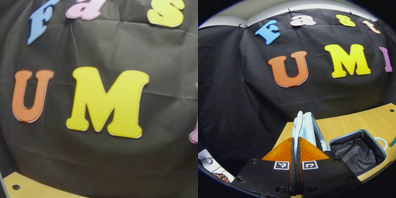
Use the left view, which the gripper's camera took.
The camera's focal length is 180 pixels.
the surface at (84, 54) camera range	837mm
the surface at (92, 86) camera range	801mm
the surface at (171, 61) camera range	760mm
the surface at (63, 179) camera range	809mm
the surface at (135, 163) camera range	731mm
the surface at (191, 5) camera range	809mm
